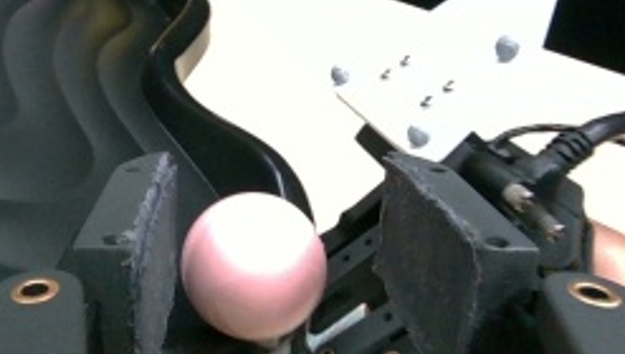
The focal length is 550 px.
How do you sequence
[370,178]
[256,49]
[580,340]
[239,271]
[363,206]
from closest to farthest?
[580,340], [239,271], [363,206], [370,178], [256,49]

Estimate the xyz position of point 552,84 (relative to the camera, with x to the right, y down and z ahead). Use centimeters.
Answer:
(19.9, -7.9, 49.4)

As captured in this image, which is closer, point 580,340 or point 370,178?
point 580,340

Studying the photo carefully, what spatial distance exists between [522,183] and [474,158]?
14 millimetres

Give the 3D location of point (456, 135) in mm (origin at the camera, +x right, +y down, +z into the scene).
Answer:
(36, -11, 147)

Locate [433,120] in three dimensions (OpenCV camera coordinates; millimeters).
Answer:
(31, -15, 148)

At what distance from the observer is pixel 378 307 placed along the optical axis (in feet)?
0.63

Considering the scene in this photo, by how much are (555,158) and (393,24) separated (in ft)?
1.45

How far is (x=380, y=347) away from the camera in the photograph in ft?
0.59

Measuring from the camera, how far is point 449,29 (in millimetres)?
163

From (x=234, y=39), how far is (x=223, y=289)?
0.41 meters

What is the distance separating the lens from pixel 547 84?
0.49 meters

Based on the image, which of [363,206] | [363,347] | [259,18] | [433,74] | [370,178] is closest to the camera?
[433,74]

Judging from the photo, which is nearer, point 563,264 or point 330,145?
point 563,264

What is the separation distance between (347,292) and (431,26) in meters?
0.10

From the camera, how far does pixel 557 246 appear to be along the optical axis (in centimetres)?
17.0

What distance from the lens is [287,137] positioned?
0.39 metres

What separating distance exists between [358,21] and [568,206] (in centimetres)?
42.1

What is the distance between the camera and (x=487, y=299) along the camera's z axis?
7.6 centimetres

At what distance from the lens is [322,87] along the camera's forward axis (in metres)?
0.45

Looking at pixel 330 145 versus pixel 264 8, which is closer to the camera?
pixel 330 145

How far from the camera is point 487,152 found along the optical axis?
0.498ft

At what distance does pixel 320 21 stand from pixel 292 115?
177 millimetres
